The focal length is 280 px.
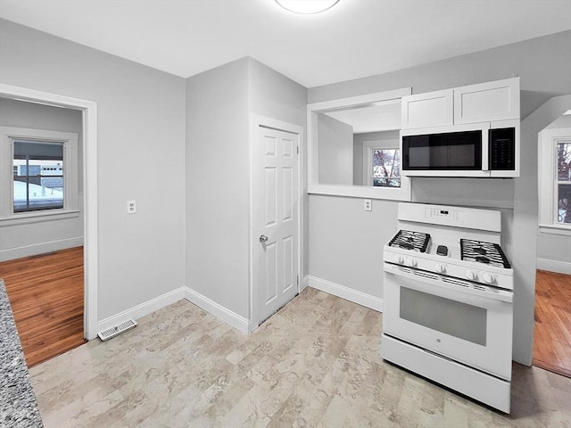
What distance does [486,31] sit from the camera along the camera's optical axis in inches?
77.8

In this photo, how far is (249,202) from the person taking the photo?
8.31ft

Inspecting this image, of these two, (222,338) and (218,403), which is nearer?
(218,403)

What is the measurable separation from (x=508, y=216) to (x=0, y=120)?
6493mm

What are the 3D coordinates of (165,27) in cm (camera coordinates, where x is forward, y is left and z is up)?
(197, 84, 130)

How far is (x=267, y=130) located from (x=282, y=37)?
0.79 metres

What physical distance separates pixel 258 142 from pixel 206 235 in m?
1.12

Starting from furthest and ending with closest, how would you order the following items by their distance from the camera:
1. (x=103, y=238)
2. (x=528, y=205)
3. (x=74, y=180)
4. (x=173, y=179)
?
1. (x=74, y=180)
2. (x=173, y=179)
3. (x=103, y=238)
4. (x=528, y=205)

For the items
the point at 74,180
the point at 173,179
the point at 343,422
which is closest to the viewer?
the point at 343,422

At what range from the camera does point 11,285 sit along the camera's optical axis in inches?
139

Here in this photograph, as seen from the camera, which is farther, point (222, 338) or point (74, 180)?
point (74, 180)

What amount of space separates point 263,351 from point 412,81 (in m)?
2.71

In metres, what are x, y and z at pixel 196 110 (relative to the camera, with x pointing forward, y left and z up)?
(2.92, 0.92, 1.07)

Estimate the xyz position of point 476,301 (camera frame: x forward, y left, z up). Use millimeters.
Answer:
(1751, -1185, -544)

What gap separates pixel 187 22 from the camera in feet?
6.27

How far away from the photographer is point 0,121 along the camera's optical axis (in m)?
4.23

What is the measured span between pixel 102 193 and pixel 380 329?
2.77 metres

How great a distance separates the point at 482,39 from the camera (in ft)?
6.84

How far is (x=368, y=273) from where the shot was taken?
9.88 feet

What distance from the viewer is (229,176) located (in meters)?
2.65

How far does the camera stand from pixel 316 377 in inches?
80.4

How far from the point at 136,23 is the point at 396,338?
9.48ft

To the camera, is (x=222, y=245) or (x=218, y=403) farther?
(x=222, y=245)
